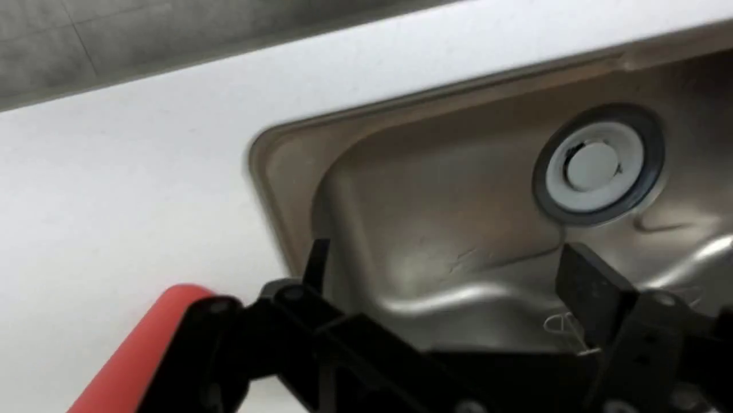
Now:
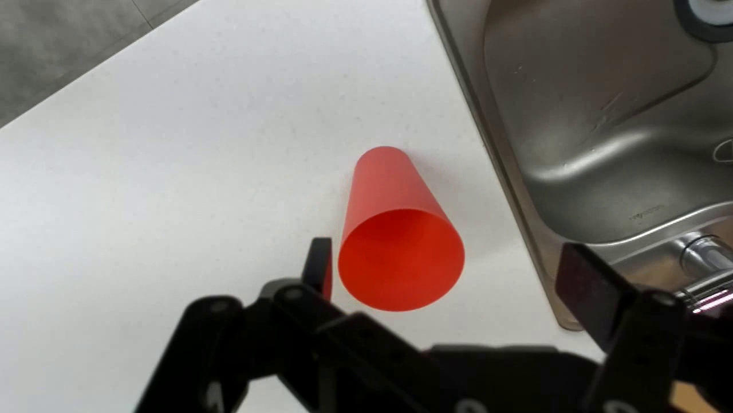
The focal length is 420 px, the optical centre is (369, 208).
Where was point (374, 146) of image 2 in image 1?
[179, 282]
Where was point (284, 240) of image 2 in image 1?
[71, 346]
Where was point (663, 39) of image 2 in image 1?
[521, 211]
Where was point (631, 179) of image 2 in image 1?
[470, 329]
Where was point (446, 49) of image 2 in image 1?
[266, 211]
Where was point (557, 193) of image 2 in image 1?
[402, 326]
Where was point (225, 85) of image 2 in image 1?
[18, 192]
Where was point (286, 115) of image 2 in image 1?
[85, 233]
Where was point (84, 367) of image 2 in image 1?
out of view
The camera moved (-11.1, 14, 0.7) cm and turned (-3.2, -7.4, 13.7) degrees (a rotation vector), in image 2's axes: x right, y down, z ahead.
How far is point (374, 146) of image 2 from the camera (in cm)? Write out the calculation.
Same point in image 1: (179, 282)
Lens distortion: small
Without the rotation = (179, 282) rotated by (3.2, 7.4, -13.7) degrees = (261, 290)
Disparity in y = 290 - 146 = 144 px
Pixels from centre = 290 - 208 = 82 px
Depth = (focal length × move down - pixels from centre × move ahead) / disparity = (420 × 14 - 82 × 0.7) / 144 = (5880 - 57.4) / 144 = 5822.6 / 144 = 40.4 cm
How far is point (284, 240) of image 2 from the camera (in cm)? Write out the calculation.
Same point in image 1: (71, 346)
Lens distortion: small
Without the rotation = (71, 346) rotated by (3.2, 7.4, -13.7) degrees = (184, 366)
Disparity in y = 366 - 240 = 126 px
Pixels from centre = 366 - 208 = 158 px
Depth = (focal length × move down - pixels from centre × move ahead) / disparity = (420 × 14 - 158 × 0.7) / 126 = (5880 - 110.6) / 126 = 5769.4 / 126 = 45.8 cm
